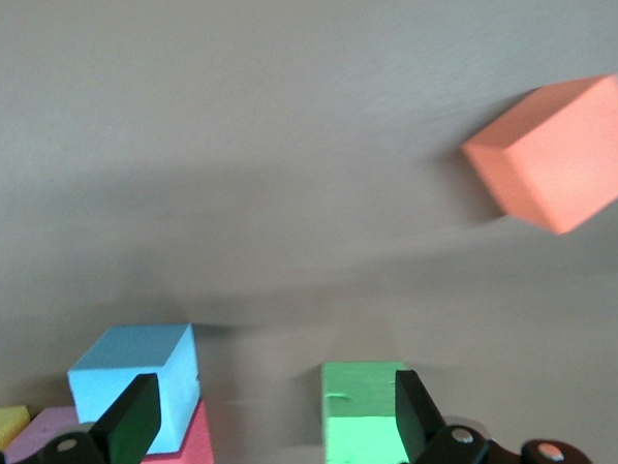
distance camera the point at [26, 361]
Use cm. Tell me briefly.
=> From the lens, the point at [26, 361] is about 29.3 centimeters away.
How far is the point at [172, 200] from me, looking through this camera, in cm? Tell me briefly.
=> The camera sees the point at [172, 200] at a depth of 26.8 centimeters.
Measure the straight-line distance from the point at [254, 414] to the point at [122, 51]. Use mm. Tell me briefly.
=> The point at [254, 414] and the point at [122, 51] are 273 millimeters apart.
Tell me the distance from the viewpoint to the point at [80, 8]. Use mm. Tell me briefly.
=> The point at [80, 8] is at a depth of 239 millimeters.
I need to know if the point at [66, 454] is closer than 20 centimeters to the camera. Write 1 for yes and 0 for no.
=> 1
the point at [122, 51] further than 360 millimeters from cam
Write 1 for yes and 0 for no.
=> 0
